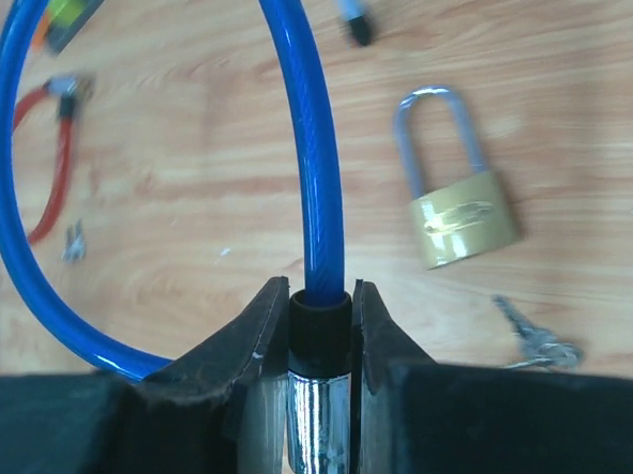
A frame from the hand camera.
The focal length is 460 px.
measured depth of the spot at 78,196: 20.5in
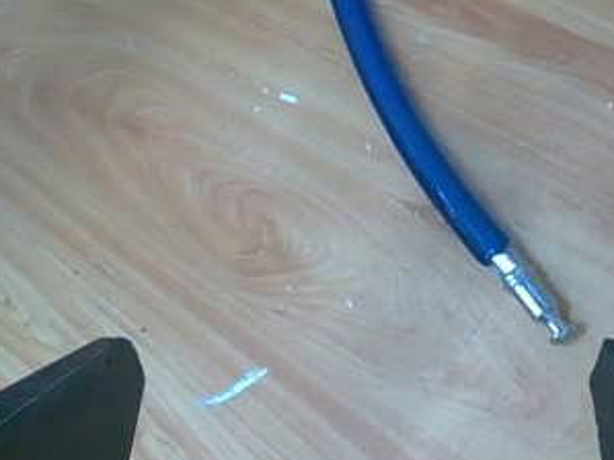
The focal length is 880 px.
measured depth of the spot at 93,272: 14.1in
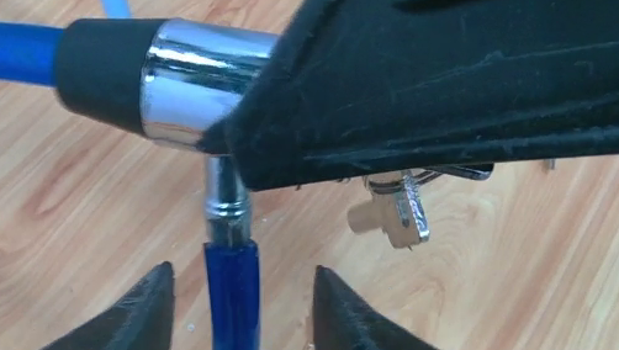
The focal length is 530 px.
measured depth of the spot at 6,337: 9.5in
